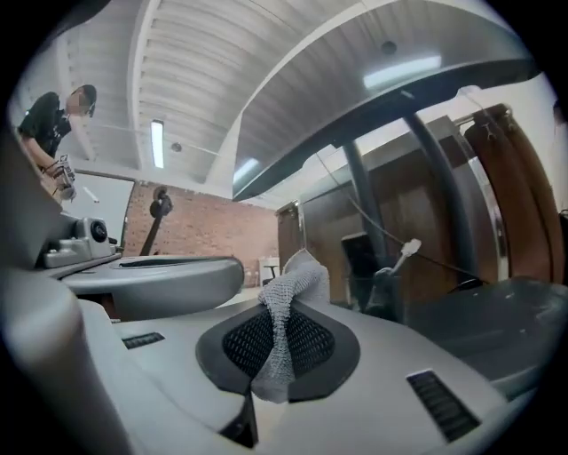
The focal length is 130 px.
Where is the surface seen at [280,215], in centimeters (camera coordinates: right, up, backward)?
(-2.4, 6.7, -94.4)

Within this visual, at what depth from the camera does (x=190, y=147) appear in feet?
7.640

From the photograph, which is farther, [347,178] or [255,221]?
[255,221]

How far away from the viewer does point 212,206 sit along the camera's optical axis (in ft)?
11.719

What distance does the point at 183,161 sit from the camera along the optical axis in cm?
264.7

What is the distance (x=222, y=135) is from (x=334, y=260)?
118.11 inches

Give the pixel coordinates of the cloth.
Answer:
(295,283)

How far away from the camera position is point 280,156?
1.326 feet

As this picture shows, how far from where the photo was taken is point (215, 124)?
2006 mm

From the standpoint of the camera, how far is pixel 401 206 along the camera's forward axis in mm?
350

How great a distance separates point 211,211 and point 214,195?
1.742 feet

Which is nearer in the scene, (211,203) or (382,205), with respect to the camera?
(382,205)

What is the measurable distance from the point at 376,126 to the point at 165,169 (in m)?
4.351

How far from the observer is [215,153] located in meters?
2.647

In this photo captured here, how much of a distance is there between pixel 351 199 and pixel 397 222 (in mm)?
210

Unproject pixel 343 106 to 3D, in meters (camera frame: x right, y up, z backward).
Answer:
(0.146, 0.294, -0.250)

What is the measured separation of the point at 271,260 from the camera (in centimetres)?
434.2

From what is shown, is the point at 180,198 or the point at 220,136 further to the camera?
the point at 180,198
